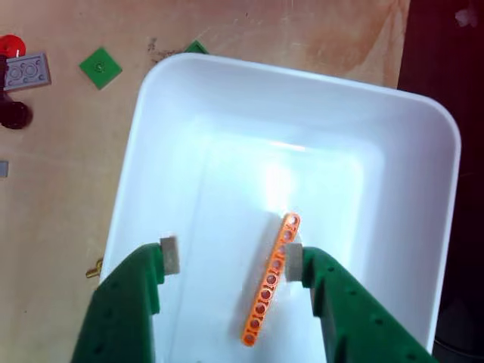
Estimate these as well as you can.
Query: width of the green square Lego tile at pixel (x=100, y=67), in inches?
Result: Approximately 1.1 inches.
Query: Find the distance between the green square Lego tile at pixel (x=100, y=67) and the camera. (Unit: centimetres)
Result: Approximately 25.9 centimetres.
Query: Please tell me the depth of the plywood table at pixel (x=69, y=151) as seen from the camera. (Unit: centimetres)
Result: Approximately 25.6 centimetres.
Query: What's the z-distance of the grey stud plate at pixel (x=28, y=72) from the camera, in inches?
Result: Approximately 10.0 inches.
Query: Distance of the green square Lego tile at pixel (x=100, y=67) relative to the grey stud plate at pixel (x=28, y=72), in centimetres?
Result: Approximately 7.1 centimetres.
